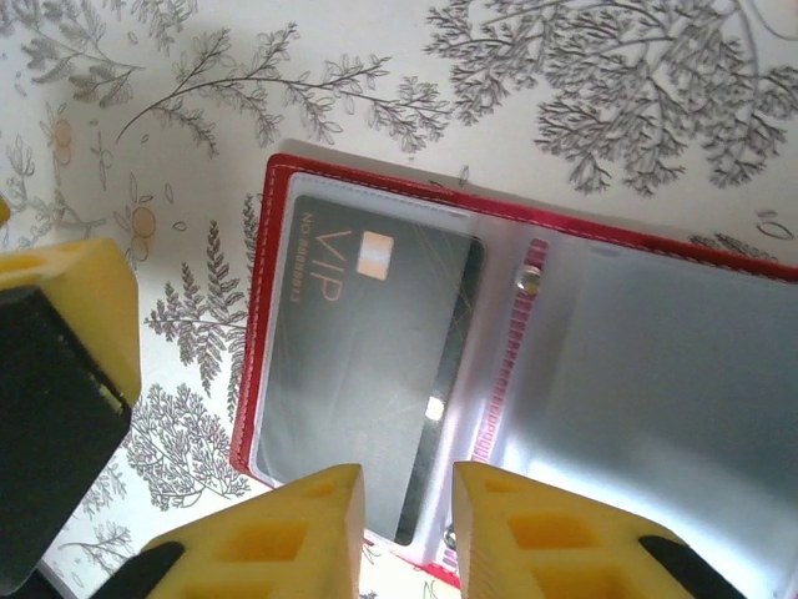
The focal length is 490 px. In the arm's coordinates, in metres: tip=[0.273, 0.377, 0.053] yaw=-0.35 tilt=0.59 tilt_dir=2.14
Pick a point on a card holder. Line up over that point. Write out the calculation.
Card holder: at (263, 312)
Going straight down, the gripper lands at: (470, 427)
Error right in the picture ≈ -0.065 m
Error up in the picture ≈ 0.027 m
Picture right, in the arm's axes = (cos(yaw), sin(yaw)) = (cos(-0.35), sin(-0.35)) = (0.939, -0.343)
Picture up, in the arm's axes = (-sin(yaw), cos(yaw)) = (0.343, 0.939)
Move = error right × picture right + error up × picture up = -0.065 × (0.939, -0.343) + 0.027 × (0.343, 0.939) = (-0.052, 0.048) m
New position = tip + move = (0.273, 0.377) + (-0.052, 0.048) = (0.221, 0.425) m
Distance to move = √((-0.052)² + 0.048²) = 0.071 m
Lined up already (within 0.02 m)? 0.071 ≥ 0.02, so no
